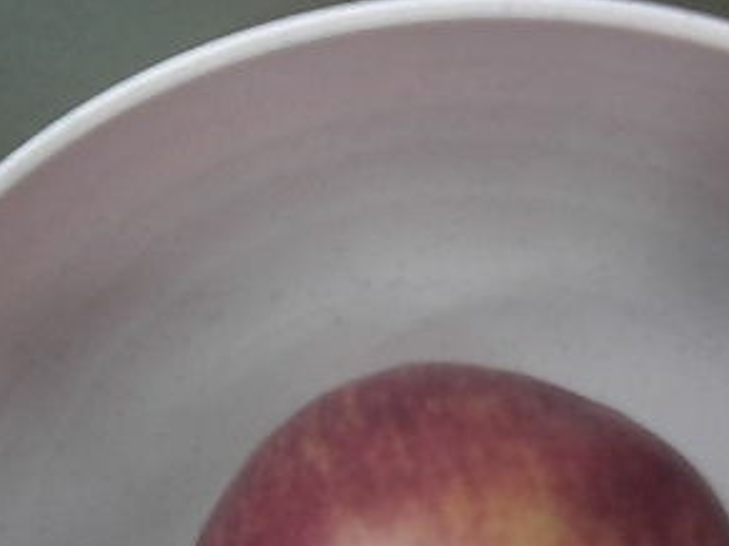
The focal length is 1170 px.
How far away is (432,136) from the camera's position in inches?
5.94

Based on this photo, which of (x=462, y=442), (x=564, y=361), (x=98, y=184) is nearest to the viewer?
(x=462, y=442)

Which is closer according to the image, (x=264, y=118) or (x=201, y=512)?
(x=264, y=118)

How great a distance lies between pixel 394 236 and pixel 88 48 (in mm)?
50

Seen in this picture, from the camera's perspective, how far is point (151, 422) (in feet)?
0.56

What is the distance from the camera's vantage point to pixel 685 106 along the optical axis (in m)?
0.14

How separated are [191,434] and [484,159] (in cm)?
5.9

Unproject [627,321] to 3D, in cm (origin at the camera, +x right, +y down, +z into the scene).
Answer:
(3.7, 0.7, 16.5)

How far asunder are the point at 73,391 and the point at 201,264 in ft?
0.09

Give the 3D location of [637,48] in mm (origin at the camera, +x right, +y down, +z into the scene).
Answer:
(32, -26, 138)

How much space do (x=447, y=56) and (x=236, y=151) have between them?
0.096 feet

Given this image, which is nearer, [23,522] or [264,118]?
[264,118]

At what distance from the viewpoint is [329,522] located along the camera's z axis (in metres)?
0.12

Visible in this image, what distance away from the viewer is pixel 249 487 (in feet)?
0.45

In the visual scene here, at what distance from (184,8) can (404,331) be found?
54 millimetres

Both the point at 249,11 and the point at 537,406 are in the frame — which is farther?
the point at 249,11

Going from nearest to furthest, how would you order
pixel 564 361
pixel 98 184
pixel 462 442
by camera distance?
pixel 462 442 < pixel 98 184 < pixel 564 361

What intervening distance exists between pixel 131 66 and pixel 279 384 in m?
0.05

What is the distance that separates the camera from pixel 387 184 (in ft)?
0.51

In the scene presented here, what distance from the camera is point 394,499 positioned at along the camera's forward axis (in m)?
0.12

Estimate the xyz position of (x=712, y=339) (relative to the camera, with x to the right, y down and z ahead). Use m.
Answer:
(0.049, 0.009, 0.166)

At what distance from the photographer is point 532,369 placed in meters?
0.17

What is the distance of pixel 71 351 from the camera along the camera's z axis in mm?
163
